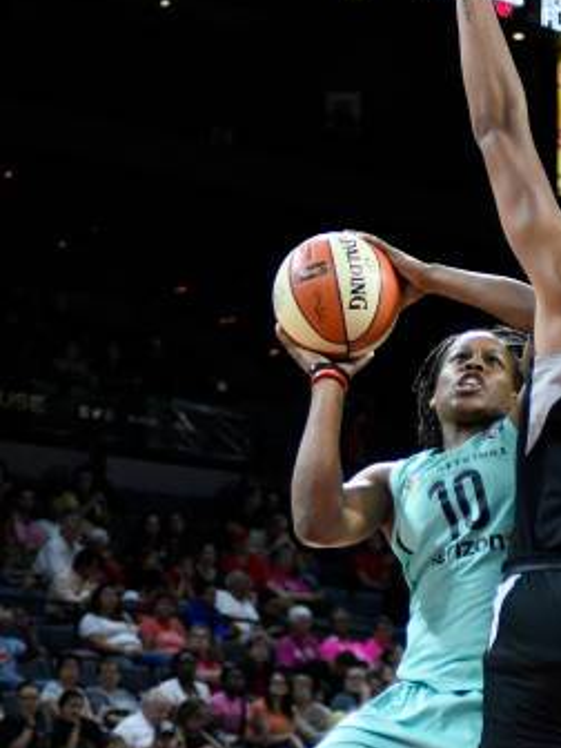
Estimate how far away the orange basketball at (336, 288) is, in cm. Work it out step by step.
Opposite edges: (271, 296), (402, 296)
Real span ≈ 31.0 cm
Span in the image = 402 - 271 = 131 px
Focal length ≈ 2210 px
Depth = focal length · real span / span in the image = 2210 · 31.0 / 131 = 523.0 cm
